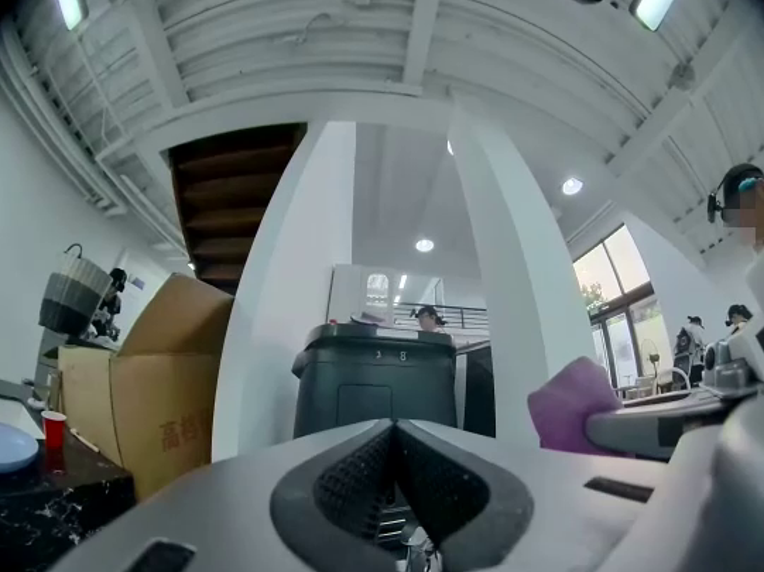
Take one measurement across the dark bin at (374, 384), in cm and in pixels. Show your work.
True size ≈ 51.2 cm
Edges: (300, 380), (454, 377)
Size in the image = √((454 − 300)² + (380 − 377)²) = 154 px
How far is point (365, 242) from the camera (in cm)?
392.2
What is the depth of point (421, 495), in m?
0.08
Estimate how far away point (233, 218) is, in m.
1.50
